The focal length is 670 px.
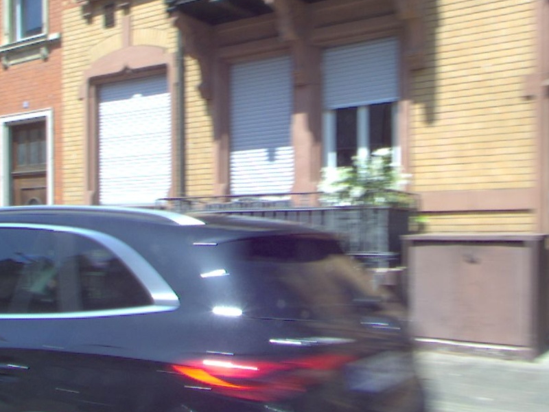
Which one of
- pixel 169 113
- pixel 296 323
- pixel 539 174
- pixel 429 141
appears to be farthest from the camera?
pixel 169 113

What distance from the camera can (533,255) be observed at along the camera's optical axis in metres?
6.82

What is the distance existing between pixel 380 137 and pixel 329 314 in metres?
11.8

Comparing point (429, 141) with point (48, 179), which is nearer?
point (429, 141)

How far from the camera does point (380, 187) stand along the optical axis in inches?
306

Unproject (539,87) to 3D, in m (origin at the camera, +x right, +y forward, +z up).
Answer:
(2.93, 7.61, 1.25)

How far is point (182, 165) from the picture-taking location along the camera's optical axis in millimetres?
10304

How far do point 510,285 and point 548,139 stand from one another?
1752 millimetres

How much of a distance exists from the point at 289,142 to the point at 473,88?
267cm

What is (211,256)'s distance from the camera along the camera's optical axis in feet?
8.24

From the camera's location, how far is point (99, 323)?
244cm

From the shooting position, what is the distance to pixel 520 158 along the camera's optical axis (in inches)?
304

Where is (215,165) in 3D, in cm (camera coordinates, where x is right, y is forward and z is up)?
(-89, 1007, 58)

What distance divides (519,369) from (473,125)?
9.25 ft

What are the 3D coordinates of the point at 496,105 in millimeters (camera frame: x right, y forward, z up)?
(2547, 7892, 1106)

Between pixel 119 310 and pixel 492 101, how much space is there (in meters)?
6.38

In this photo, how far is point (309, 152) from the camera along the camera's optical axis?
9189 mm

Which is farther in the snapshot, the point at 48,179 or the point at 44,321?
the point at 48,179

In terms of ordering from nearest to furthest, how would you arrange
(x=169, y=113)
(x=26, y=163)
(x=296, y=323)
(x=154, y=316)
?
(x=154, y=316) → (x=296, y=323) → (x=169, y=113) → (x=26, y=163)

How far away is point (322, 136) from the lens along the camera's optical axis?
30.2ft

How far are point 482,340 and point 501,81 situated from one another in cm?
288

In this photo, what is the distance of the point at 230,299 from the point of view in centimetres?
240

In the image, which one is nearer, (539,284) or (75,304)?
(75,304)
